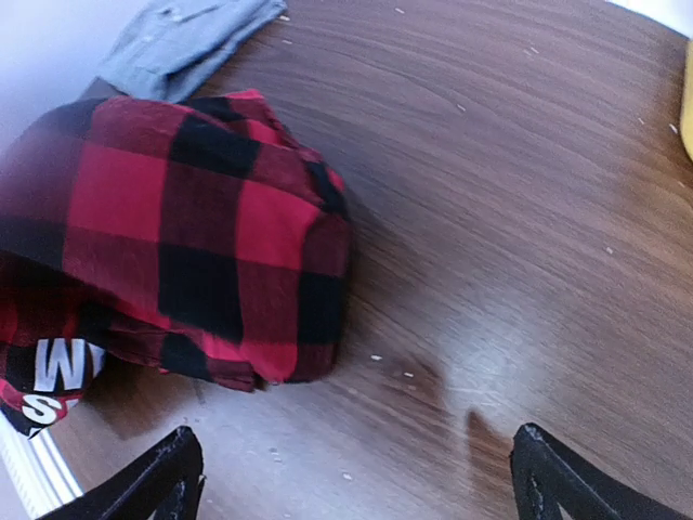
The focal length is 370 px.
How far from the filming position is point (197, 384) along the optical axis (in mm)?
235

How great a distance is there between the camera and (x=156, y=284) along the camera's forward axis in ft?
0.447

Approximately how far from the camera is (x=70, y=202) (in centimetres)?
11.4

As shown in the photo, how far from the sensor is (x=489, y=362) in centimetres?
19.2

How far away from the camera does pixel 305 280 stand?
182 millimetres

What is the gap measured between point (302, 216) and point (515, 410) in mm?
156

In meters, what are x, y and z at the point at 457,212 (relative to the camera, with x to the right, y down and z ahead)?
(0.067, -0.029, 0.228)

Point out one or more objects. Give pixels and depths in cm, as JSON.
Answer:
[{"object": "flannel", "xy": [185, 217], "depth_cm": 14.3}, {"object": "grey shirt", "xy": [185, 37], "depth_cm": 35.6}]

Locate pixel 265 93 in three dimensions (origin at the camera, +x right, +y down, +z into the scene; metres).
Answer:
(-0.081, -0.155, 0.317)

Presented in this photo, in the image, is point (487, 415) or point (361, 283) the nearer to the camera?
point (487, 415)

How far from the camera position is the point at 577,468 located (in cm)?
6.3

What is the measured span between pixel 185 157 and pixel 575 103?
0.886 ft

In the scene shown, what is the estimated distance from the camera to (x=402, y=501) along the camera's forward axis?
17.7 centimetres

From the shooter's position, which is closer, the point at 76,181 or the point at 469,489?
the point at 76,181

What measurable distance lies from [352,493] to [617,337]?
0.595 ft

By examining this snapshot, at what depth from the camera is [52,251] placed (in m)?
0.110

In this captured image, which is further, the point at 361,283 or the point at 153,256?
the point at 361,283

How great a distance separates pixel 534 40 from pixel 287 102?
0.759 ft
